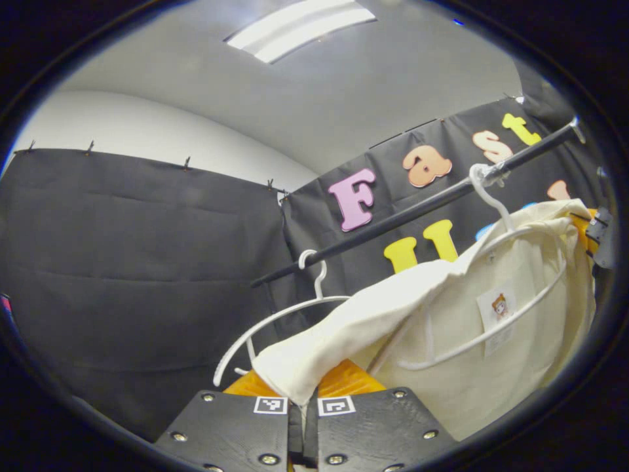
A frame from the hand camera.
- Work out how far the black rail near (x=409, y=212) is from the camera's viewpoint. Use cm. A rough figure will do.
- Roughly 25 cm.
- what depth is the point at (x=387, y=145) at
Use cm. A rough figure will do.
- The depth is 111 cm.
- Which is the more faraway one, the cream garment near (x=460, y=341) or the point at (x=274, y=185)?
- The point at (x=274, y=185) is the more distant one.
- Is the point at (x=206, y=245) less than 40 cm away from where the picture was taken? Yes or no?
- No.
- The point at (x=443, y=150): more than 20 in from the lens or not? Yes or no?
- Yes.
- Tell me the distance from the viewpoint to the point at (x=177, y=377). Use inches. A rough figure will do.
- It's about 18 in away.
